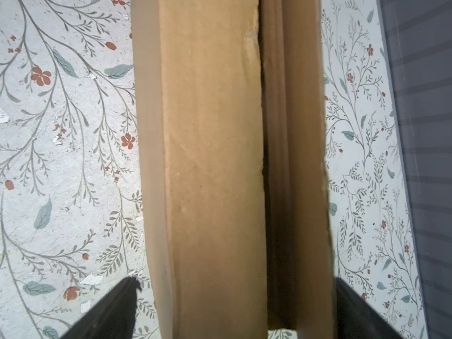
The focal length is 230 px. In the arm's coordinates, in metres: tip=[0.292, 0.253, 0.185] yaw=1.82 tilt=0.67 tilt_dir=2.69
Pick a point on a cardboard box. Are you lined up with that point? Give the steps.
Cardboard box: at (216, 251)
Where the gripper would land if lowered straight down: (225, 284)
Gap right in the image: about -0.004 m
Gap up in the image: about 0.013 m
Image right, in the arm's axes = (cos(yaw), sin(yaw)) = (cos(1.82), sin(1.82)) = (-0.247, 0.969)
Image up, in the arm's axes = (-sin(yaw), cos(yaw)) = (-0.969, -0.247)
Move = gap right * image right + gap up * image up = -0.004 * (-0.247, 0.969) + 0.013 * (-0.969, -0.247) = (-0.012, -0.007) m
Goal = tip + move = (0.292, 0.253) + (-0.012, -0.007) = (0.280, 0.246) m
Length of the move = sqrt((-0.012)^2 + (-0.007)^2) = 0.014 m
Lined up (within 0.02 m)? 0.014 < 0.02, so yes
